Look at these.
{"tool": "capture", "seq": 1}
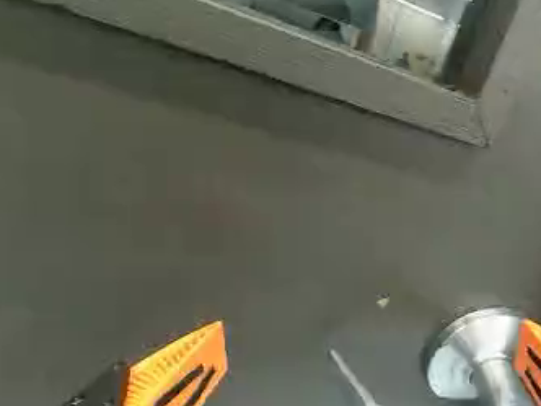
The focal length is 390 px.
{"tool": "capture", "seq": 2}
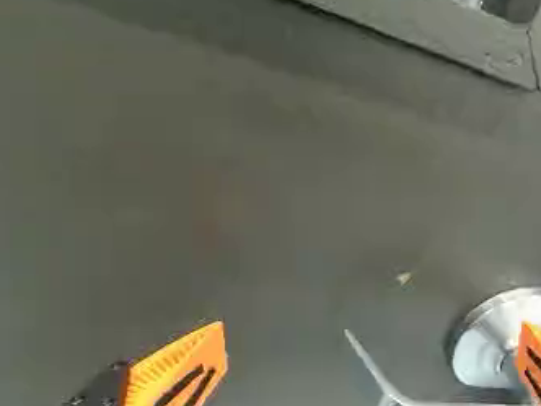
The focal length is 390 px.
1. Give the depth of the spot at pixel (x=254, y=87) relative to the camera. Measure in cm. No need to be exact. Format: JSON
{"estimate_cm": 18}
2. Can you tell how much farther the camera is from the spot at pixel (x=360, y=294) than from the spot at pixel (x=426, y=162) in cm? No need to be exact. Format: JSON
{"estimate_cm": 3}
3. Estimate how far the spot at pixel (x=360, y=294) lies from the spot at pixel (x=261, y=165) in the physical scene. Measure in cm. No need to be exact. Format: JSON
{"estimate_cm": 9}
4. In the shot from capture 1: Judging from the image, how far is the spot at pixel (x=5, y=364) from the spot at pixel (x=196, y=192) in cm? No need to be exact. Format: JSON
{"estimate_cm": 16}
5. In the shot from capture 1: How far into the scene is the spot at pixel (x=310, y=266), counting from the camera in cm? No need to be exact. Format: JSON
{"estimate_cm": 23}
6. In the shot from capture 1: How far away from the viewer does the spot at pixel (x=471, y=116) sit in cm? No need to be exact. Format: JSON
{"estimate_cm": 18}
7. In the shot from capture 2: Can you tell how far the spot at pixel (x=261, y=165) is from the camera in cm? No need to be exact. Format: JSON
{"estimate_cm": 19}
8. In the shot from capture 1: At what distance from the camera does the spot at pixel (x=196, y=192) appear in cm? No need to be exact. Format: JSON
{"estimate_cm": 22}
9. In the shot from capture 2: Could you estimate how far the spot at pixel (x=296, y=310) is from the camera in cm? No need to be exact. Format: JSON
{"estimate_cm": 22}
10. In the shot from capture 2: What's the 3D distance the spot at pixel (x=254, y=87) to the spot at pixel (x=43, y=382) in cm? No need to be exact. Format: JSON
{"estimate_cm": 21}
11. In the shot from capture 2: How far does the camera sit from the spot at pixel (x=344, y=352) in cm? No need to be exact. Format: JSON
{"estimate_cm": 23}
